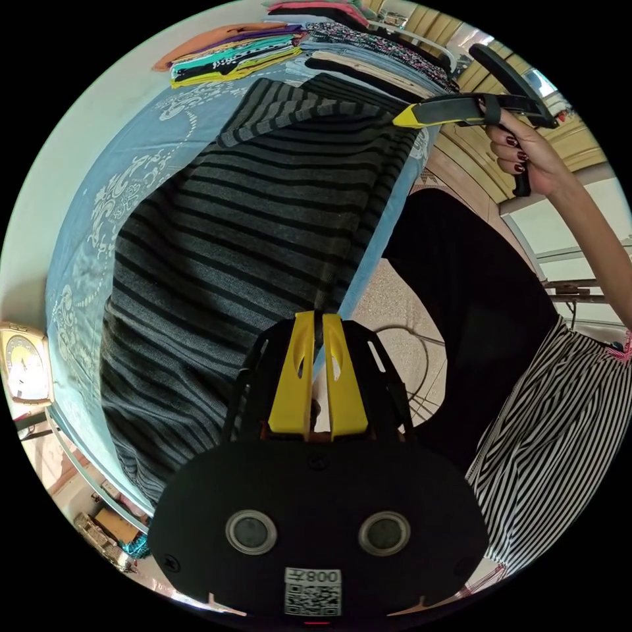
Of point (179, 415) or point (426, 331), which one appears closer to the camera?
point (179, 415)

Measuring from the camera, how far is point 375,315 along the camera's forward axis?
979mm

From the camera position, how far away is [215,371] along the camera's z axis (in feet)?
0.863

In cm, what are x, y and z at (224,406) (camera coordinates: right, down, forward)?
(-15.8, 14.1, 26.1)

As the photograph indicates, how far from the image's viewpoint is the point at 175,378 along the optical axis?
9.87 inches

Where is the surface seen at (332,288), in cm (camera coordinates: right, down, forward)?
(1.8, -4.6, 26.5)

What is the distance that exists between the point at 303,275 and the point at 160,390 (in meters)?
0.318

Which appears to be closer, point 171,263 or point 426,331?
point 171,263

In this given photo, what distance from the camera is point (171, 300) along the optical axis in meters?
0.211

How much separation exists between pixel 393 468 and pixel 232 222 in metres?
0.313

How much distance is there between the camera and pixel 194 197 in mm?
222

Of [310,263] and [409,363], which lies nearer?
[310,263]

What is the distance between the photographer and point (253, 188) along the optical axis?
237 mm

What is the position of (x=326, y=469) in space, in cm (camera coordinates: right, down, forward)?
(0.2, 4.4, 4.5)

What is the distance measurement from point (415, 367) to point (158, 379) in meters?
1.211

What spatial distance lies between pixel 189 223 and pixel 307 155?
228 mm

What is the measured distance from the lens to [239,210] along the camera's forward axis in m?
0.236

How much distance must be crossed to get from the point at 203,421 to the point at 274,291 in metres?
0.269

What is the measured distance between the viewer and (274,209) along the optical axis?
247 millimetres

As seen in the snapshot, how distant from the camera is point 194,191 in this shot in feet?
0.723

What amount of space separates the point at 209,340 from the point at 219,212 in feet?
0.637
